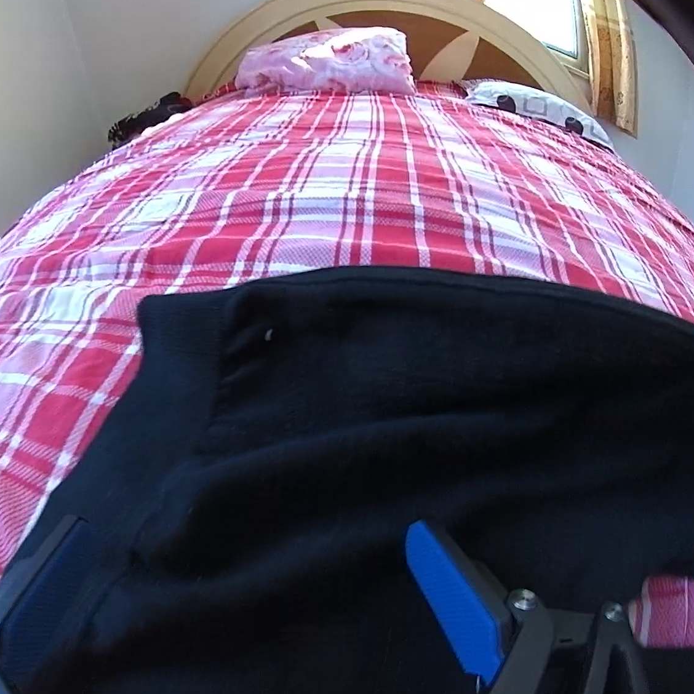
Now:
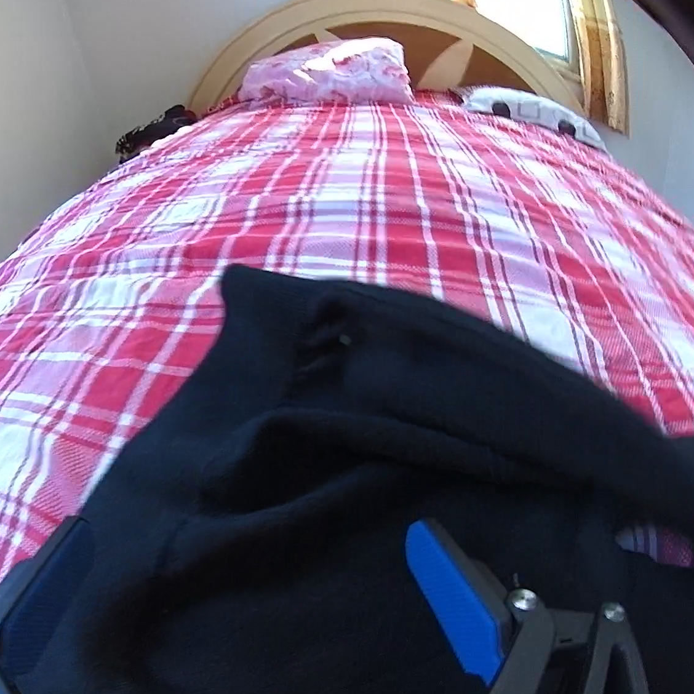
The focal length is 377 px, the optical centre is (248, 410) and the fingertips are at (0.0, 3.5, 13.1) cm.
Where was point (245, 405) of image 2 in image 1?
[175, 438]
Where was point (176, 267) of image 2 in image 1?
[137, 274]
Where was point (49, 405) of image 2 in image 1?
out of view
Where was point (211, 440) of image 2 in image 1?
[144, 486]
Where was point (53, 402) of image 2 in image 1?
out of view
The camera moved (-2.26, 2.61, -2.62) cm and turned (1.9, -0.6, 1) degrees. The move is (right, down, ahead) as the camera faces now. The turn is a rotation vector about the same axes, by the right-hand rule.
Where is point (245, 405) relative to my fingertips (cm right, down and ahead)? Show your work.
In image 1: (175, 438)
Lens distortion: small
With the camera's turn undone = (175, 438) rotated by (-1.9, 0.6, -1) degrees = (179, 452)
Disparity in x = 179 - 245 = -66 px
Pixels from centre = 179 - 248 = -69 px
Depth = (focal length * move right - pixels from centre * move ahead) / disparity = (377 * (-2.26) - (-69) * (-2.62)) / (-66) = (-852.02 - 180.78) / (-66) = -1032.8 / (-66) = 15.6 cm
Right of the camera = (x - centre x) * depth / focal length = (245 - 248) * 15.6 / 377 = -0.1 cm
Down from the camera = (y - centre y) * depth / focal length = (405 - 410) * 15.6 / 377 = -0.2 cm
Offset = (right, down, depth) - fingertips = (-0.1, -0.2, 15.6) - (0.0, 3.5, 13.1) = (-0.1, -3.7, 2.5) cm
Would closing now pinch that exact spot? no
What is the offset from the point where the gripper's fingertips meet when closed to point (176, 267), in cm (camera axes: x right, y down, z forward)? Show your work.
In image 1: (137, 274)
Lens distortion: too large to triangulate
Estimated depth ≈ 28.8 cm
Right of the camera ≈ -5.9 cm
Down from the camera ≈ -11.7 cm
Offset = (right, down, depth) - fingertips = (-5.9, -11.7, 28.8) - (0.0, 3.5, 13.1) = (-5.9, -15.2, 15.7) cm
Would closing now pinch that exact spot? no
